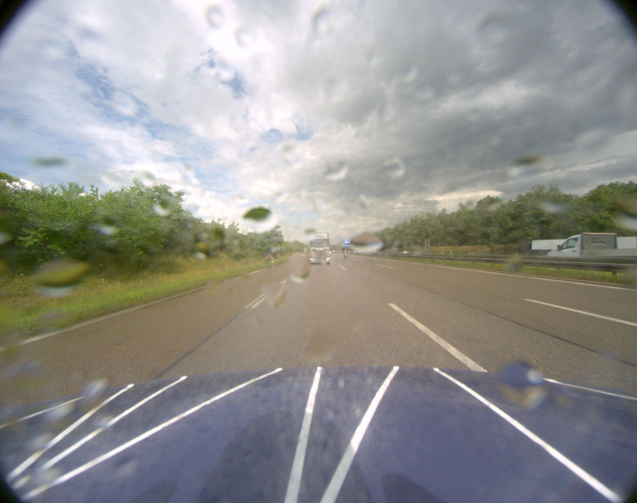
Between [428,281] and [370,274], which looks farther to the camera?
[370,274]

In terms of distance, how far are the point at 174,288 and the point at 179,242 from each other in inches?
611

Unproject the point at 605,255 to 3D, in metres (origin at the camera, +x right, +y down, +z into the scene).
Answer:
(16.21, 0.23, 12.68)

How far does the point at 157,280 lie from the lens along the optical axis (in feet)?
52.0

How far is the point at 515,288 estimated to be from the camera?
28.1 ft

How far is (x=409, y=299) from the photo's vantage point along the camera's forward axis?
7.37 metres

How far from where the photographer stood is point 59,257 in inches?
451

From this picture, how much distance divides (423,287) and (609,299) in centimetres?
495

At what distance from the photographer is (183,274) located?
18747mm

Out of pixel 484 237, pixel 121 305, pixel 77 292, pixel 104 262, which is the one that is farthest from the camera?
pixel 484 237

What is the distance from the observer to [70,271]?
12.1 metres

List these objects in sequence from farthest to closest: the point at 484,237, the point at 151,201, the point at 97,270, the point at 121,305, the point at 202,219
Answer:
1. the point at 484,237
2. the point at 202,219
3. the point at 151,201
4. the point at 97,270
5. the point at 121,305

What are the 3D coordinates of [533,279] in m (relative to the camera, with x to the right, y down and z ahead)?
(10.55, 1.39, 11.03)

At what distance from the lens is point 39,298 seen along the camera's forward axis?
9368mm

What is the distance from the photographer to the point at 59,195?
10981 mm

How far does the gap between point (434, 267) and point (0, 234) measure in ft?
83.6

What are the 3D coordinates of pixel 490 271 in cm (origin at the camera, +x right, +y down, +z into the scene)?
(1072, 127, 1401)

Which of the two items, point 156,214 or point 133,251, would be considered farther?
point 156,214

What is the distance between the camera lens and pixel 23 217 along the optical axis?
35.3 feet

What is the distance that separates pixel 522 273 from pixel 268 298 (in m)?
13.1

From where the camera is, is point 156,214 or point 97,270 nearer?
point 97,270

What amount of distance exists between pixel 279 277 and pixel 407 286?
8155mm

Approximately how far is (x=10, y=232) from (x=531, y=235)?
72.7 m
